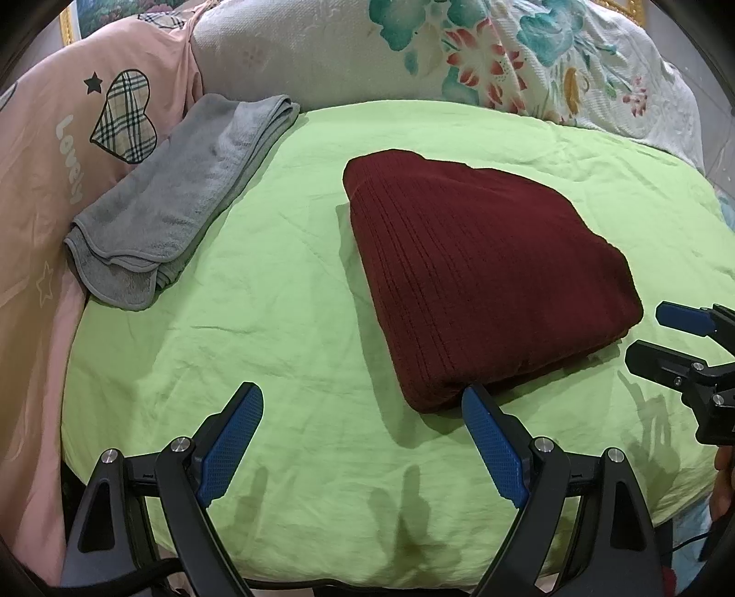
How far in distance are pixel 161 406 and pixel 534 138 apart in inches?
27.09

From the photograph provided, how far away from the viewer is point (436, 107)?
454mm

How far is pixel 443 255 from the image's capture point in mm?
177

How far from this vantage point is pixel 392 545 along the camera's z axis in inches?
5.42

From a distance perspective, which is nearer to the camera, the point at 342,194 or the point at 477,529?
the point at 477,529

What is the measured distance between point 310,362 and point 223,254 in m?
0.194

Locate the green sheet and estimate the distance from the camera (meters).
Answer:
(257,294), 0.271 meters

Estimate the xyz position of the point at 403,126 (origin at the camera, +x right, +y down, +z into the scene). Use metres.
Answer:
(0.074, -0.330, 0.429)

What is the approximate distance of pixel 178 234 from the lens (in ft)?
0.974

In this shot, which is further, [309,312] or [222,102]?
[222,102]

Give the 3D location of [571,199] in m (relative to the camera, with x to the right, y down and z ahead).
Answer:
(0.321, -0.171, 0.324)

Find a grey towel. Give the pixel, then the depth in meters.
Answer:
(184, 193), 0.336 meters

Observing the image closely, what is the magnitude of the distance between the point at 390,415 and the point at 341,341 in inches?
2.87

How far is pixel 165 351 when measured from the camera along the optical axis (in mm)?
240

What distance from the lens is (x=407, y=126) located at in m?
0.428

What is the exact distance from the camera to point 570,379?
0.180 metres

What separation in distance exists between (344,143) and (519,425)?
0.467m

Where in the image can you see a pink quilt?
[42,152]

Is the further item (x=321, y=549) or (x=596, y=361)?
(x=596, y=361)

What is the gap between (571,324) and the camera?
0.165m
